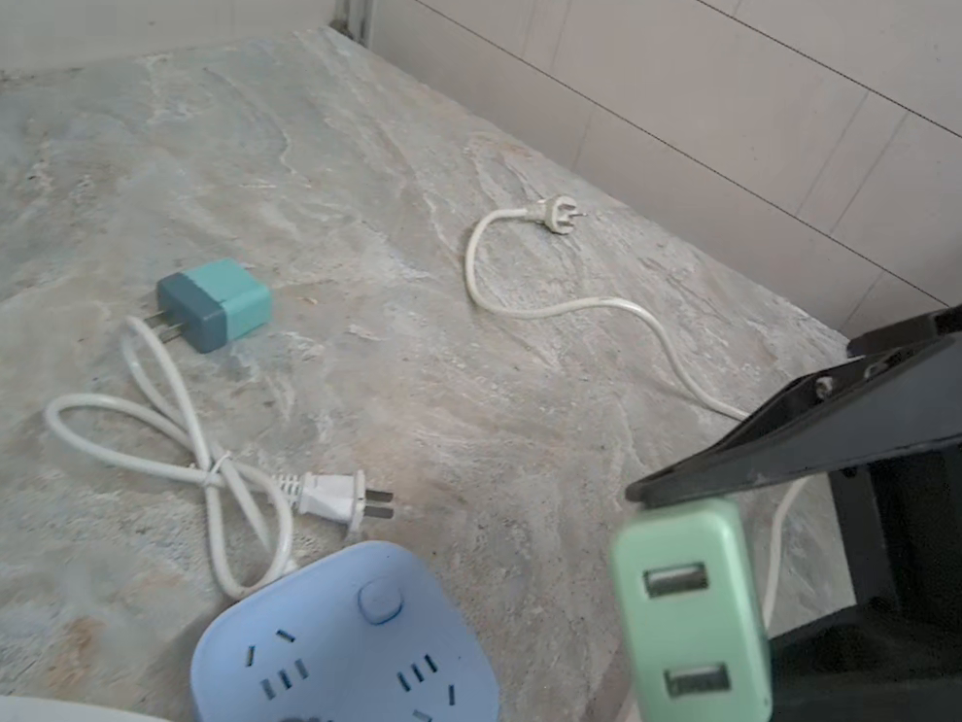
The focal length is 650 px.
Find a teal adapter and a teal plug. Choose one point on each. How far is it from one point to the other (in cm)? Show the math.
Teal adapter: pixel (676, 555), depth ≈ 12.8 cm
Teal plug: pixel (210, 300), depth ≈ 36.1 cm
Difference in the image plane ≈ 22.6 cm
Depth difference = 36.1 - 12.8 = 23.3 cm
Straight-line distance = sqrt(difference in the image plane^2 + depth difference^2) = sqrt(22.6^2 + 23.3^2) = 32.5 cm
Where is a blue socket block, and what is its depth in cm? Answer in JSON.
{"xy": [346, 648], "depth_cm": 25.6}
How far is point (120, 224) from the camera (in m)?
0.419
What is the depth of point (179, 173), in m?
0.472
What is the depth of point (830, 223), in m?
0.640
